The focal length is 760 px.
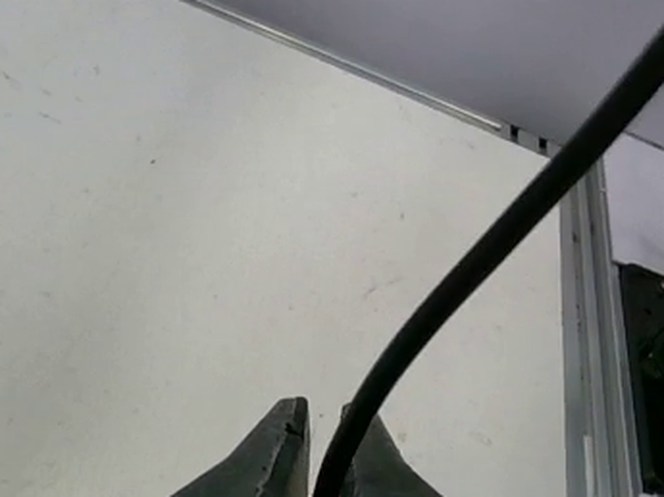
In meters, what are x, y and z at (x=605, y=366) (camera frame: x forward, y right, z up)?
(0.527, 0.195, -0.084)

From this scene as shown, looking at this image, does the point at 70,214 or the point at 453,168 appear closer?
the point at 70,214

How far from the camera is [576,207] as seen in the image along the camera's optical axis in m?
0.662

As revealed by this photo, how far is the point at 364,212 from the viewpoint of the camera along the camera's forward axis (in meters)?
0.539

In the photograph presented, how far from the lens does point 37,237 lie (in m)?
0.429

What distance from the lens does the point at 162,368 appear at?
399 mm

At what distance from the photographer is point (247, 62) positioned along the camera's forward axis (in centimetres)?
61.1

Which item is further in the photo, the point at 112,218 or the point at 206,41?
the point at 206,41

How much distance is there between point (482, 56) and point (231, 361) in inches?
16.11

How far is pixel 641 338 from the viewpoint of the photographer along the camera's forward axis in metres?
0.539

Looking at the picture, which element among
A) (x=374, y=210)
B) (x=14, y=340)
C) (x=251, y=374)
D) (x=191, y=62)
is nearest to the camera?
(x=14, y=340)

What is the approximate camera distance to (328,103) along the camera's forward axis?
2.006 ft

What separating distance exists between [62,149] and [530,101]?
1.405 feet

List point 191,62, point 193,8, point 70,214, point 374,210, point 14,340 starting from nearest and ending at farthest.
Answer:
point 14,340 → point 70,214 → point 374,210 → point 191,62 → point 193,8

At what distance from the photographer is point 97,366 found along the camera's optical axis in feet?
1.271

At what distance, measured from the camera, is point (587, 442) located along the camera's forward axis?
47.5 centimetres

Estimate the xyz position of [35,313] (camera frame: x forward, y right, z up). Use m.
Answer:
(0.396, -0.155, -0.034)

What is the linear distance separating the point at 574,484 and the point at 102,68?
1.378ft

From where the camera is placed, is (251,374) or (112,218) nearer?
(251,374)

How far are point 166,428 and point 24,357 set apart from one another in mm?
79

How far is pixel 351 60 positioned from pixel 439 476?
16.72 inches

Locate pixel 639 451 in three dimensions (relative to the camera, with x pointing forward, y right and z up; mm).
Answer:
(470, 199, -130)

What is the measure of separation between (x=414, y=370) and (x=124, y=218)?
0.198 m
